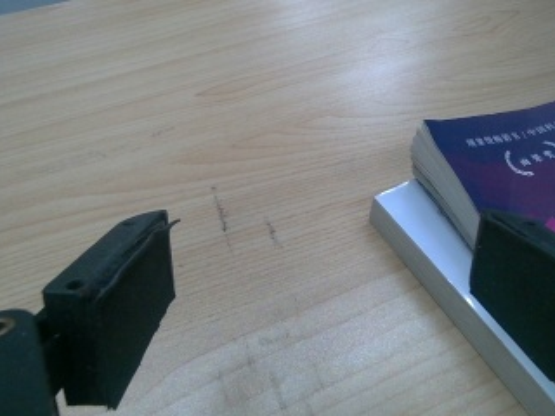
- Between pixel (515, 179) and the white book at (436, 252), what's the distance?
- Around 46mm.
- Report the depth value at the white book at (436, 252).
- Around 148mm.
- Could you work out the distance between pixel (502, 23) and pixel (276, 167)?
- Around 215mm.
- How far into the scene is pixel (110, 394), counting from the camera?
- Around 70mm.
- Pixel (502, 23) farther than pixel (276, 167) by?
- Around 72mm.
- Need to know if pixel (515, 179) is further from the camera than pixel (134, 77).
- No.
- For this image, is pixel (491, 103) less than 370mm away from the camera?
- Yes.
